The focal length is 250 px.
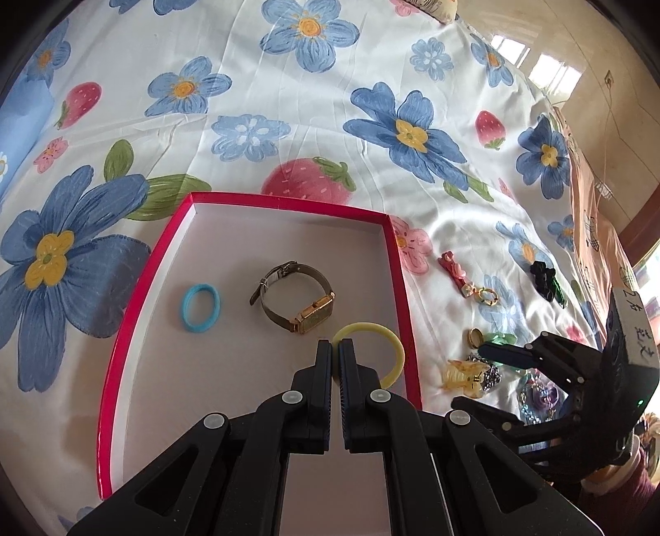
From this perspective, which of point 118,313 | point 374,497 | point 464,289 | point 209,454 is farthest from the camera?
point 464,289

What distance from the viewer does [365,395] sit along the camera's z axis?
8.3 centimetres

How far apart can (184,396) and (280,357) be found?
0.261 feet

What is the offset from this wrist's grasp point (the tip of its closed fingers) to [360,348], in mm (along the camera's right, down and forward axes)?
(21, 17, 66)

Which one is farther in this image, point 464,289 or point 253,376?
point 464,289

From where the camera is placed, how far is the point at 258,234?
23.5 centimetres

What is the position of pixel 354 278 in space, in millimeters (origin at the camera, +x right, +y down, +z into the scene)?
(18, -4, 231)

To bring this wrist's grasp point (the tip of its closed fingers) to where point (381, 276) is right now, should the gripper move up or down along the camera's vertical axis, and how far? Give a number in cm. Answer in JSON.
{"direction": "up", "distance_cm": 4.0}

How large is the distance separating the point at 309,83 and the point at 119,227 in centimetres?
37.6

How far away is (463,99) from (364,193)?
440mm

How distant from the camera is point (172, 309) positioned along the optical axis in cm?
17.8

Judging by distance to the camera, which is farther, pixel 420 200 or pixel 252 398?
pixel 420 200

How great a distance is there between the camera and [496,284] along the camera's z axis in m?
0.292

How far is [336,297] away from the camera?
0.217 metres

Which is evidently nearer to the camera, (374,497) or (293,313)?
(374,497)

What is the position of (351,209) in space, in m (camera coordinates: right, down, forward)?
(0.018, -0.075, 0.252)

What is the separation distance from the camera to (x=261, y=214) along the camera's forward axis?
24.6 centimetres

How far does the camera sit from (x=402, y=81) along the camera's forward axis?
1.265 feet

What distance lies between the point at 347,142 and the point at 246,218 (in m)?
0.219

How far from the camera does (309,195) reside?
0.927ft

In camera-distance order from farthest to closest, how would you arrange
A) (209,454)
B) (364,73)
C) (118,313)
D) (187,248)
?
(364,73) → (187,248) → (118,313) → (209,454)

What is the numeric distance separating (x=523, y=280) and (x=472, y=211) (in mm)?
141

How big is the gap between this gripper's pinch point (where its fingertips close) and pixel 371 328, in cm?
2.4

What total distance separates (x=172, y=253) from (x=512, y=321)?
395 millimetres

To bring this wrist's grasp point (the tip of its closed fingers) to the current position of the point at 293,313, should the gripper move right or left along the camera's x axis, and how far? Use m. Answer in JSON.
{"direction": "left", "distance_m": 0.032}

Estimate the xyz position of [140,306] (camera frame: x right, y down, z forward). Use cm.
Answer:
(-15.1, 1.9, 15.6)

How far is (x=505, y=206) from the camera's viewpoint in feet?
1.531
